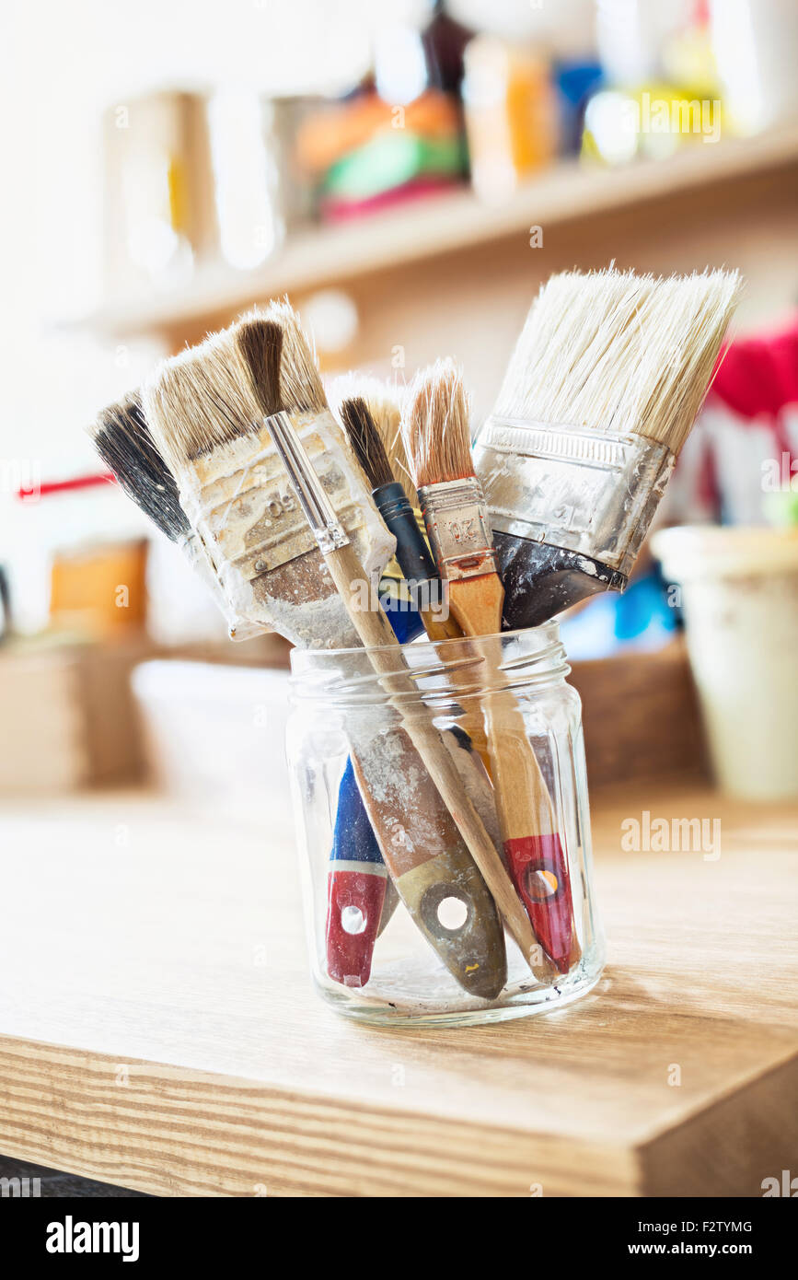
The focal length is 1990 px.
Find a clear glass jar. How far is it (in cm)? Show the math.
Location: (414, 849)
Opposite edges: (422, 645), (465, 1021)
Size in the image = sqrt((465 - 422)^2 + (1021 - 645)^2) = 378 px
Real size ≈ 11.6 cm
Distance = focal length * real size / size in the image = 1990 * 11.6 / 378 = 61.1 cm
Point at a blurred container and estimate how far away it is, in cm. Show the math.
Location: (157, 192)
Opposite edges: (147, 287), (163, 92)
Size in the image = sqrt((163 - 147)^2 + (287 - 92)^2) = 196 px
Real size ≈ 13.5 cm
Distance = focal length * real size / size in the image = 1990 * 13.5 / 196 = 137.1 cm
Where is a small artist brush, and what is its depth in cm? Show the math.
Location: (481, 617)
Opposite edges: (424, 377), (563, 971)
Size in the image = sqrt((563 - 424)^2 + (971 - 377)^2) = 610 px
Real size ≈ 18.5 cm
Distance = focal length * real size / size in the image = 1990 * 18.5 / 610 = 60.4 cm
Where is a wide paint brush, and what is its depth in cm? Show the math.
Location: (283, 545)
Opposite edges: (206, 341), (488, 996)
Size in the image = sqrt((488 - 206)^2 + (996 - 341)^2) = 713 px
Real size ≈ 21.5 cm
Distance = focal length * real size / size in the image = 1990 * 21.5 / 713 = 60.0 cm
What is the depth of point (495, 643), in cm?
60.7
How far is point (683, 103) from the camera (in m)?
1.11
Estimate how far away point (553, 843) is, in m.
0.61
